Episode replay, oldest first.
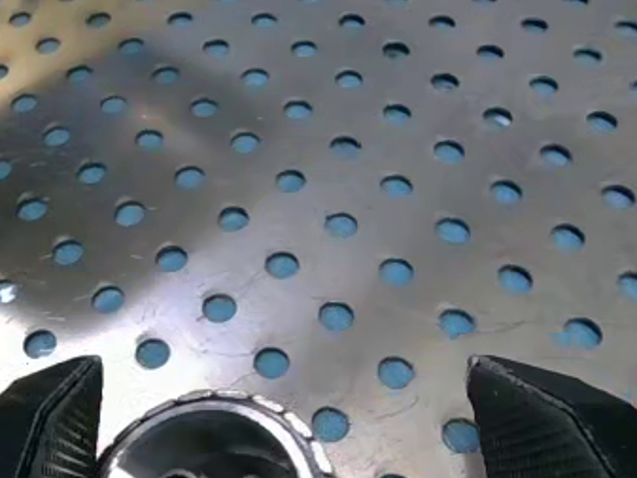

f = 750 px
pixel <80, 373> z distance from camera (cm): 9.2
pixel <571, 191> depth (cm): 15.8
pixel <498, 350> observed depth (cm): 13.5
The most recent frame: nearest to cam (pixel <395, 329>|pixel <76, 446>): pixel <76, 446>
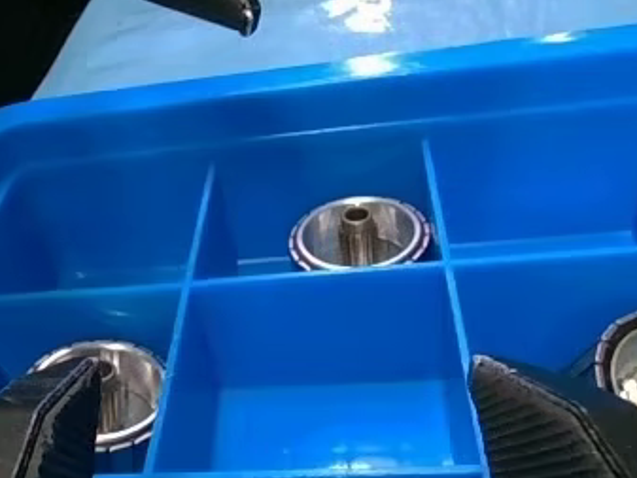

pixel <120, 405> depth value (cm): 15.4
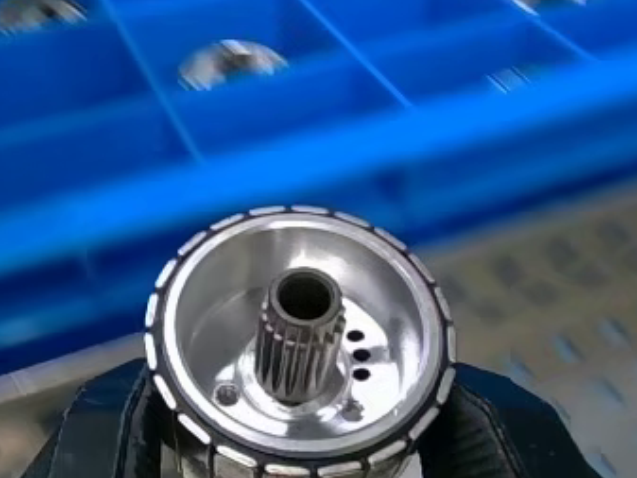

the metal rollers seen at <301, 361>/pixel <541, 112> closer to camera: metal rollers seen at <301, 361>
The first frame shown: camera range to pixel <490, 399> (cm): 10.4
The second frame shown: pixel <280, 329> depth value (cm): 16.8
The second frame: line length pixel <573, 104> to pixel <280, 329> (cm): 8.8
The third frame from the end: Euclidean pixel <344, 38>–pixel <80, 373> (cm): 12.1
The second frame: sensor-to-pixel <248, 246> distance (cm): 20.9
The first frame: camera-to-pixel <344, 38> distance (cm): 18.7
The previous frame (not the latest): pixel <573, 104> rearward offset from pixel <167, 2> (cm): 4.2
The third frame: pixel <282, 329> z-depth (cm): 8.0
